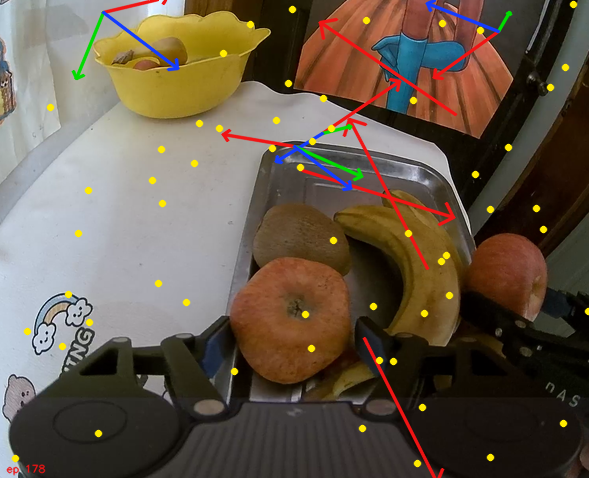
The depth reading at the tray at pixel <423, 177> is 31.3 centimeters.
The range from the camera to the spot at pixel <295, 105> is 40.0 centimeters.
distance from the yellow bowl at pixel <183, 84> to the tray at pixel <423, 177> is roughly 28.7 centimeters
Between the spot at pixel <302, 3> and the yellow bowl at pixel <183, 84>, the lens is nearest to the yellow bowl at pixel <183, 84>.
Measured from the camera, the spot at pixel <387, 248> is 20.7 centimeters away.
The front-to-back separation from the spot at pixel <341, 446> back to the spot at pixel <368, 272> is 18.2 centimeters.
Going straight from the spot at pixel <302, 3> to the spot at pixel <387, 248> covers 60.1 centimeters.
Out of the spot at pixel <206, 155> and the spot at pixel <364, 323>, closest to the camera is the spot at pixel <364, 323>.
